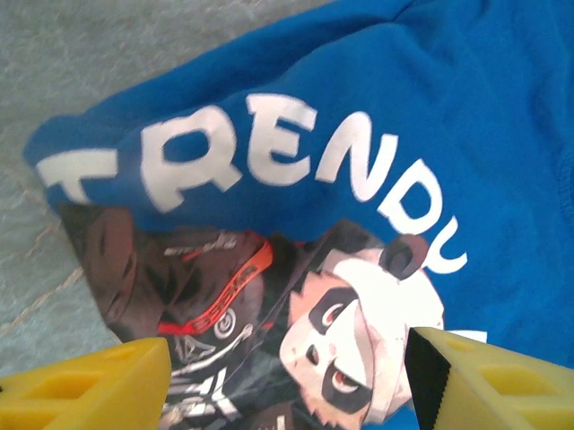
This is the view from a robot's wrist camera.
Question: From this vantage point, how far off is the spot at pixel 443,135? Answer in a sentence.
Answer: From the look of it, the spot at pixel 443,135 is 15.9 centimeters from the camera.

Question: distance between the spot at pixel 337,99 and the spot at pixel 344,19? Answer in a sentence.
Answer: The 3D distance between the spot at pixel 337,99 and the spot at pixel 344,19 comes to 3.5 centimeters.

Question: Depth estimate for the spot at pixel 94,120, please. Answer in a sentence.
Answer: The distance from the camera to the spot at pixel 94,120 is 12.5 centimeters.

